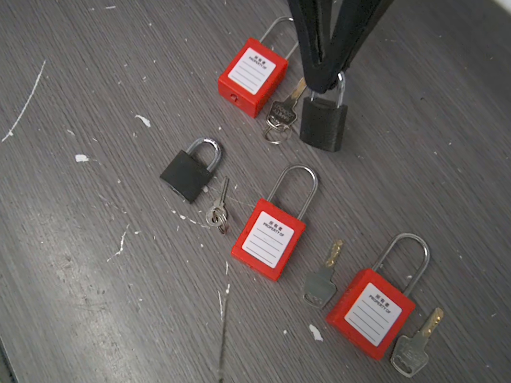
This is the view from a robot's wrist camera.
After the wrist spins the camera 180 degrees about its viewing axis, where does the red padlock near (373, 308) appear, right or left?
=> left
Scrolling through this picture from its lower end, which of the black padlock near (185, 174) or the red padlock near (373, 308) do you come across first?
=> the red padlock
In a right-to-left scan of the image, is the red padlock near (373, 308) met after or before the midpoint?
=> before
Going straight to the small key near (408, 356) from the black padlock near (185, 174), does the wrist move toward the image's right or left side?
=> right
